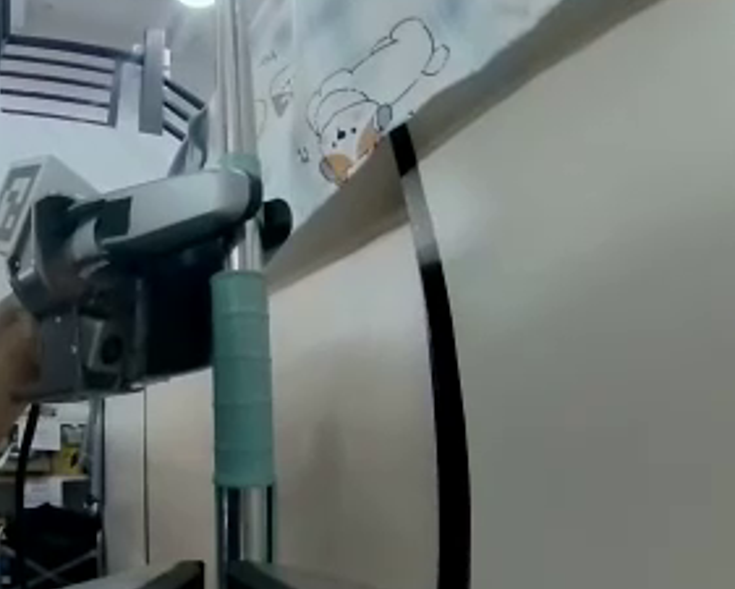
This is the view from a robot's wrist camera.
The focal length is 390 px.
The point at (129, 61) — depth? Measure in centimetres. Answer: About 240.4 centimetres from the camera.
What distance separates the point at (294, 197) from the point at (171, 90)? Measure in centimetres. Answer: Around 292.4 centimetres, point to point.
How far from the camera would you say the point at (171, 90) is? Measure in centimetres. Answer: 253.4 centimetres, roughly.
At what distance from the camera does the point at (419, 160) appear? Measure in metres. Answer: Approximately 0.247 metres.
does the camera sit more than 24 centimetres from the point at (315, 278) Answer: yes
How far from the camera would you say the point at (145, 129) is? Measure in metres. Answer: Its depth is about 2.217 metres.
